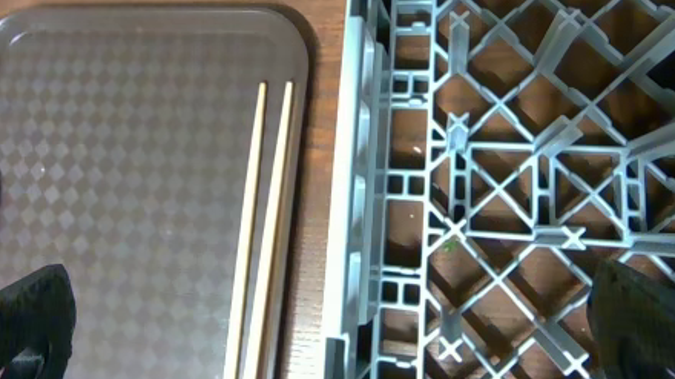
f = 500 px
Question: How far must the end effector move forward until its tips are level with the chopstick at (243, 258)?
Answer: 20.3 centimeters

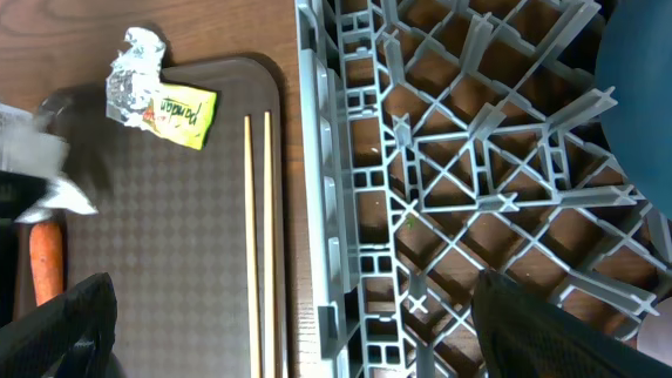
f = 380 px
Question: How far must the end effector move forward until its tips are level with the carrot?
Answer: 23.5 centimeters

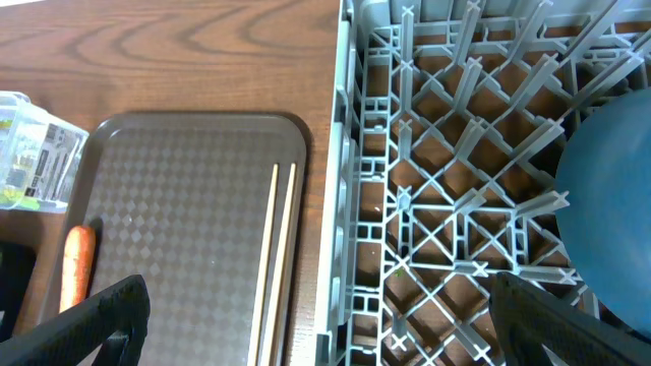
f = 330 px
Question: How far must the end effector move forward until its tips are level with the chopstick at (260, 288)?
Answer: 19.4 centimeters

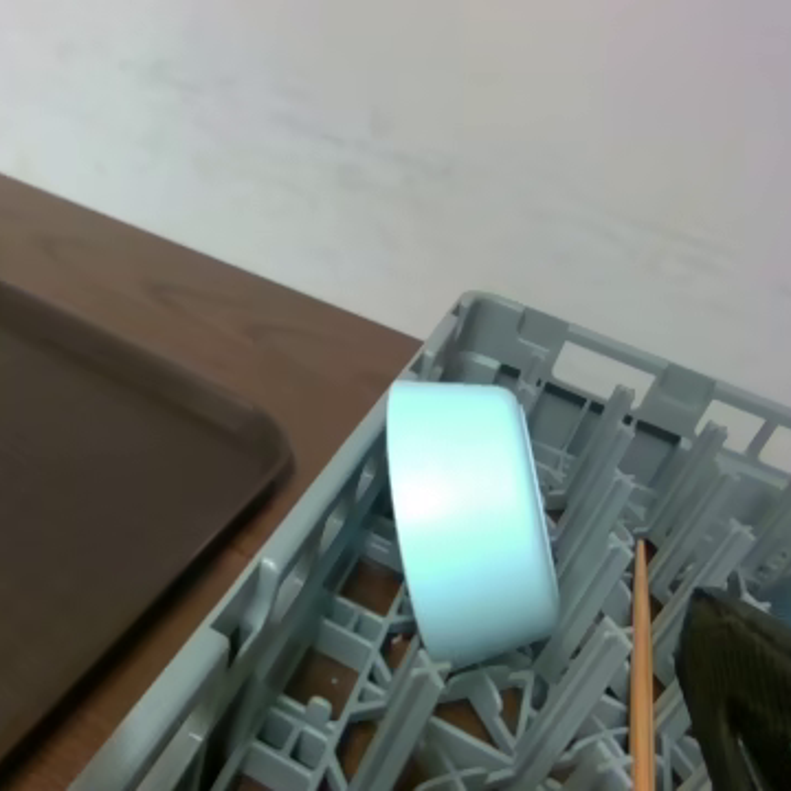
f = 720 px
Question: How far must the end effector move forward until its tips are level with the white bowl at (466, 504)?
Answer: 13.4 centimeters

